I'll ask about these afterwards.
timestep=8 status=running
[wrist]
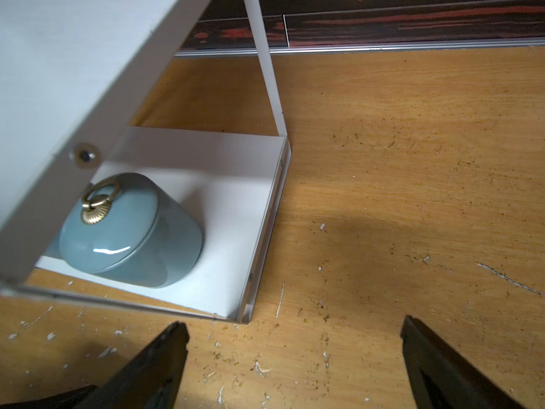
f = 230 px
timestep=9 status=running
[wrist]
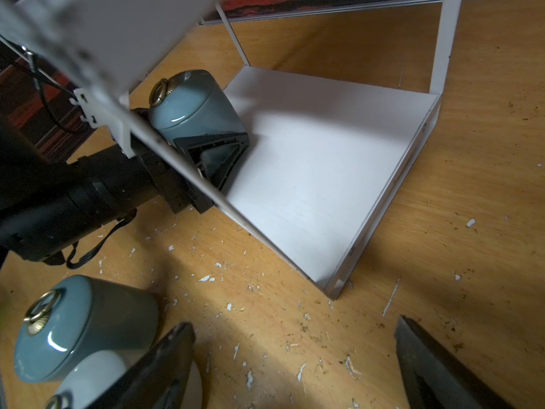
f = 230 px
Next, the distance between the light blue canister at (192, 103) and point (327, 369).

9.5 inches.

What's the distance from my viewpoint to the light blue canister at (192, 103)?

8.5 inches.

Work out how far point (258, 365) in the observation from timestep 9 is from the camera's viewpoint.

7.9 inches.

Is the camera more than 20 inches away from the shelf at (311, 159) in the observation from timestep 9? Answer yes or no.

No.

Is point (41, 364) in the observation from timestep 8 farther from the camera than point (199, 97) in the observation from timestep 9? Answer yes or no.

Yes.

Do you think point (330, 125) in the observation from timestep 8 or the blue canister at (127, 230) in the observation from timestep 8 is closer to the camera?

The blue canister at (127, 230) in the observation from timestep 8.

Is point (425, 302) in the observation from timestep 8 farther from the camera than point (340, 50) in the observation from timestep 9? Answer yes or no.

No.

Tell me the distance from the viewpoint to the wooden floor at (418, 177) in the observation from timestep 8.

10.3 inches.

